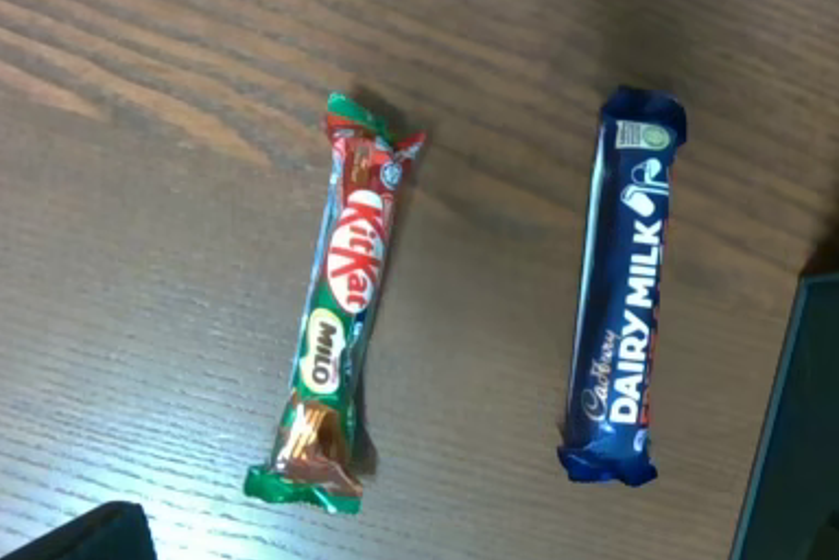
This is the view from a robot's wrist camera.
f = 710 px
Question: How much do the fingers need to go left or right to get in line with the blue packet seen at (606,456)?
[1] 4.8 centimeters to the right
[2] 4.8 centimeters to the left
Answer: 1

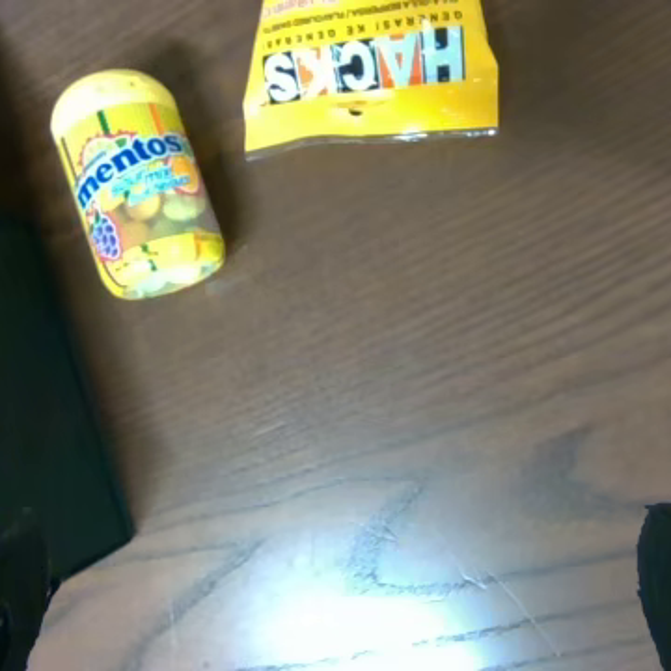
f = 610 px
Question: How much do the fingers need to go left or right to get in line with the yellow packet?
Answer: 1.6 centimeters to the right

